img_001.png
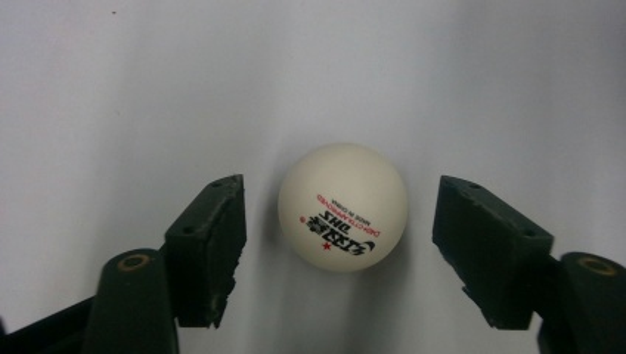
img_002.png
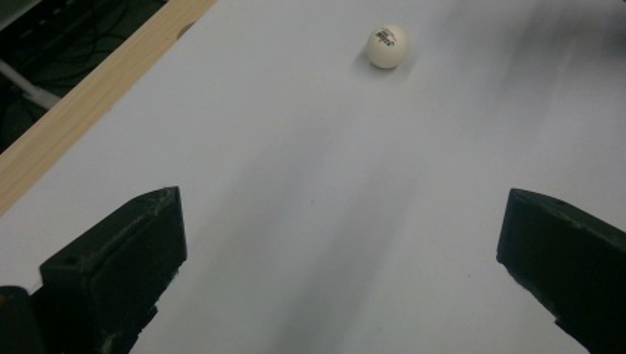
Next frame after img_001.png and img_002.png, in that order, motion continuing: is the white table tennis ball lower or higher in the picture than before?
Higher

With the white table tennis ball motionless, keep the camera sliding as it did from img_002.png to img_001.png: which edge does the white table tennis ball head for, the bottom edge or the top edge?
The bottom edge

